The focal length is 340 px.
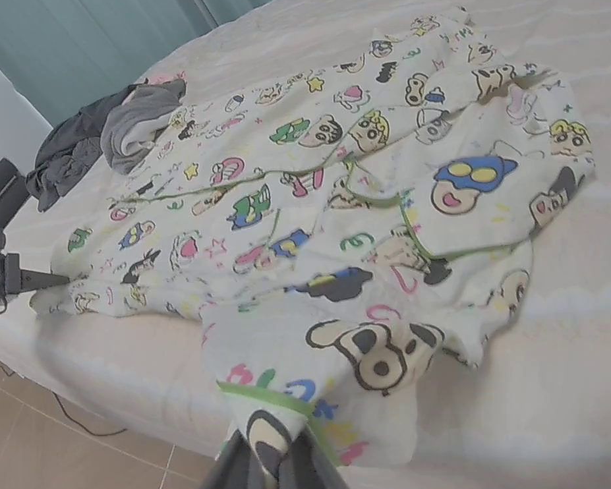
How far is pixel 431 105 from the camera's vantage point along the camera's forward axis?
30.1 centimetres

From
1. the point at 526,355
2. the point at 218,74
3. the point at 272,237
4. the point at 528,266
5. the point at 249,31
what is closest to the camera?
the point at 526,355

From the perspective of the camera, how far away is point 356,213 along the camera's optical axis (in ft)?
0.817

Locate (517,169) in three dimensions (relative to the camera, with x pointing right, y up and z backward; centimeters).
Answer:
(13.5, 4.6, -19.8)

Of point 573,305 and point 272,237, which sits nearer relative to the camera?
point 573,305

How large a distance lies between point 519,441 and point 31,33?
8.892 feet

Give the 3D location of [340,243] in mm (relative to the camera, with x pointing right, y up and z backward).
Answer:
(24, 1, -238)

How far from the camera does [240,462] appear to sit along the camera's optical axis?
0.222 feet

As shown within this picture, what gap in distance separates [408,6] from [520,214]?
0.500m

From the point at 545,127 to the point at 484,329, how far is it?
17.2cm

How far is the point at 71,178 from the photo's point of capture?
0.706 m

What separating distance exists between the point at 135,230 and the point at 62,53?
7.195ft

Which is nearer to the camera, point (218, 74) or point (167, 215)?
point (167, 215)

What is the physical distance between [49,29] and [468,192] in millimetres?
2493

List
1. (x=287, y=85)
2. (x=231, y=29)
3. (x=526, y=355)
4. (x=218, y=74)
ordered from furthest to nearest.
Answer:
(x=231, y=29) > (x=218, y=74) > (x=287, y=85) > (x=526, y=355)

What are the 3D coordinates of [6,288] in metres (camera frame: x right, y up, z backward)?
(-0.341, -0.051, -0.303)

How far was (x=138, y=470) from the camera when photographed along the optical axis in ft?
2.091

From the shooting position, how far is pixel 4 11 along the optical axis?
1.379 meters

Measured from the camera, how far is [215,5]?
1467mm

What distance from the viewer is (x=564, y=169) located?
0.656 ft

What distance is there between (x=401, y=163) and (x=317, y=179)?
0.249 feet

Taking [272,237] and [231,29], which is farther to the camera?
[231,29]

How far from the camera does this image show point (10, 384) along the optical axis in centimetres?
101.7
